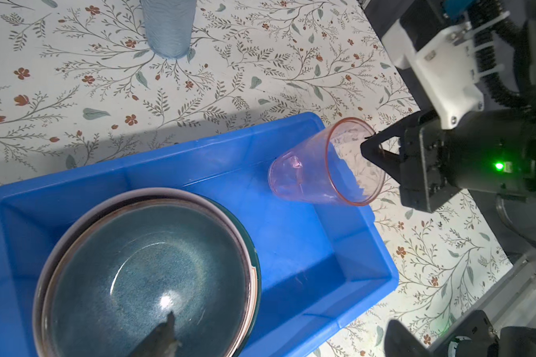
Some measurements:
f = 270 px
To group a napkin with the lilac bowl near (46, 277), which side of the photo, right or left, should it be placed on?
A: left
B: right
Answer: A: left
Right or left: which direction should I push the dark-blue bowl near (150, 275) to widen its gap from the photo's centre line?
A: right
B: left
Answer: B: left
